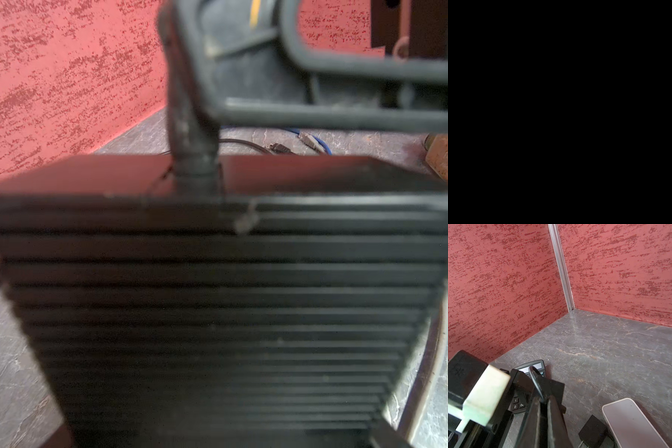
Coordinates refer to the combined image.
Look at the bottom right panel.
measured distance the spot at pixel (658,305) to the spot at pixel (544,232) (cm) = 61
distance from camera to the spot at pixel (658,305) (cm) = 50
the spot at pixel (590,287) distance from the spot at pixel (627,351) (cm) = 38
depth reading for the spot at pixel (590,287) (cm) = 69
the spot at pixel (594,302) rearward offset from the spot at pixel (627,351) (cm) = 28
